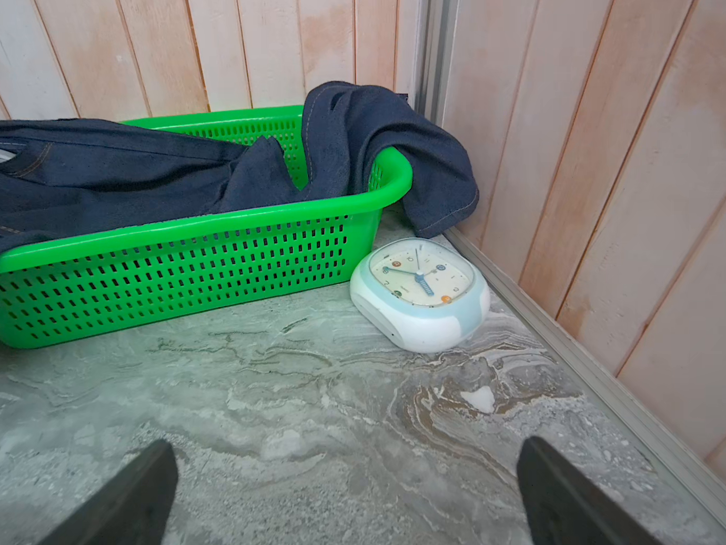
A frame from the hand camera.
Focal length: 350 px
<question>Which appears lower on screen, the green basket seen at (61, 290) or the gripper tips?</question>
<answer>The gripper tips.</answer>
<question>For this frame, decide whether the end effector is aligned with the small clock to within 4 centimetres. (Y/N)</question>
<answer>N.</answer>
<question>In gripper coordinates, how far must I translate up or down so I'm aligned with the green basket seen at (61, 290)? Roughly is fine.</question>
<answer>Down by 4 centimetres.</answer>
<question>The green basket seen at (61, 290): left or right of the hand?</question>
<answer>Left.</answer>
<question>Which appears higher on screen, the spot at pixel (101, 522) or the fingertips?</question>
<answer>The fingertips.</answer>
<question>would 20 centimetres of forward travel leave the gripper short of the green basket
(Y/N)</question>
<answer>N.</answer>
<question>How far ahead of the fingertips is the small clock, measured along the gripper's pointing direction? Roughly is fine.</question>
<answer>~17 centimetres.</answer>
